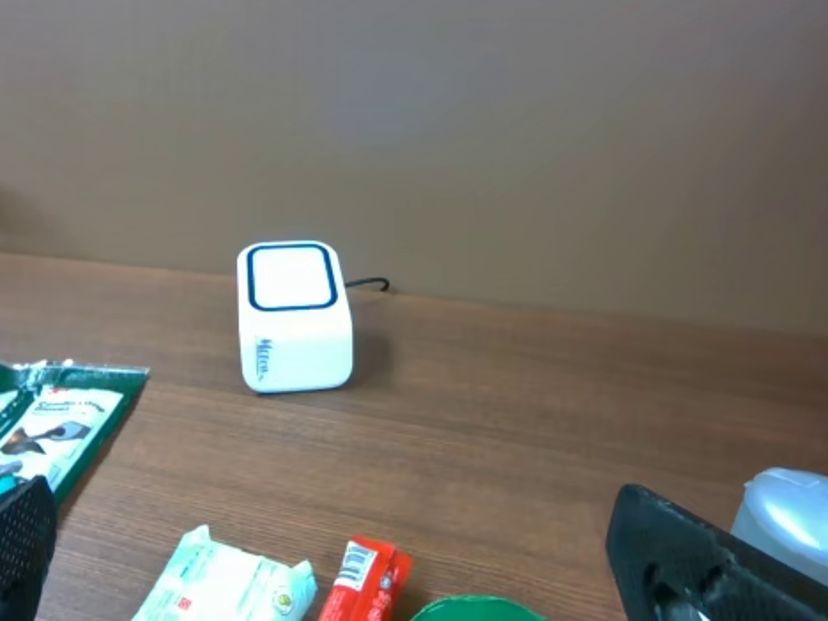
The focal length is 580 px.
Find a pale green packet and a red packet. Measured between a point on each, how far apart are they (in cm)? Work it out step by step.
Pale green packet: pixel (222, 584), depth ≈ 26.3 cm
Red packet: pixel (375, 568), depth ≈ 27.0 cm
Gap across the image ≈ 7.2 cm
Depth gap = 27.0 - 26.3 = 0.7 cm
Straight-line distance = √(gap across the image² + depth gap²) = √(7.2² + 0.7²) = 7.2 cm
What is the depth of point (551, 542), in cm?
32.6
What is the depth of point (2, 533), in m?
0.080
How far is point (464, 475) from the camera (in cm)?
37.6
